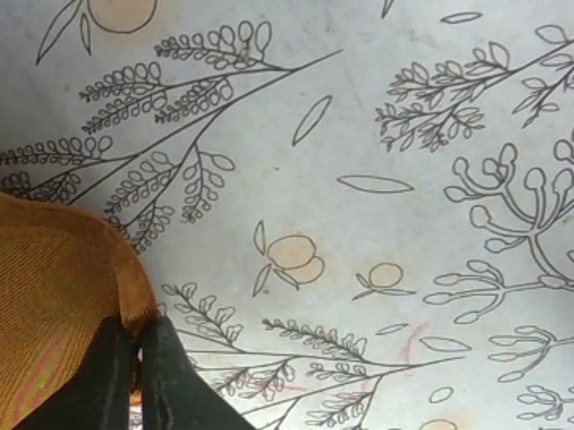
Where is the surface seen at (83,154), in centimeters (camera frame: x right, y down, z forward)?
(-3.8, -1.2, 12.4)

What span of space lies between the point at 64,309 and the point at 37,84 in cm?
5.3

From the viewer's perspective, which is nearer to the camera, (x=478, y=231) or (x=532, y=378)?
(x=478, y=231)

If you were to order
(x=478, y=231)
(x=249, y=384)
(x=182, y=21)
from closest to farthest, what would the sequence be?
(x=182, y=21)
(x=478, y=231)
(x=249, y=384)

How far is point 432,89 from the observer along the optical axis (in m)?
0.124

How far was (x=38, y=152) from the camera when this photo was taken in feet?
0.404

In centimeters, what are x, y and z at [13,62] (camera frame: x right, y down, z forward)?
(-4.7, -2.7, 11.3)

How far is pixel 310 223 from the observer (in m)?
0.138

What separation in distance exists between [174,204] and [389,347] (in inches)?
2.40

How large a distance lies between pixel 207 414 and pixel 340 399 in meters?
0.086

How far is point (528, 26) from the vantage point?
0.392 feet

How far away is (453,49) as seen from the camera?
120mm

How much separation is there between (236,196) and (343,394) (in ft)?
0.207

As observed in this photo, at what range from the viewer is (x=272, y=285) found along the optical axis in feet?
0.482

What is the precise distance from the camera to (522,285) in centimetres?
15.2

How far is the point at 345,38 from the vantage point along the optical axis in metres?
0.117

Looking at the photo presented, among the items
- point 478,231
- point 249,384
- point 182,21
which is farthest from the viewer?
point 249,384

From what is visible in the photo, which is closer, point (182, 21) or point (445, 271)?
point (182, 21)

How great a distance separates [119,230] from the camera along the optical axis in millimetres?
135

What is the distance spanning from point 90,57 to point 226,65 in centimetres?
2.3

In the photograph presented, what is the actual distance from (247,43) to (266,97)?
0.034ft

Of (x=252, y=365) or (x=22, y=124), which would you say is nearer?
(x=22, y=124)

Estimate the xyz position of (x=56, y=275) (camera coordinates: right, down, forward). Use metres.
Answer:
(-0.049, 0.013, 0.139)
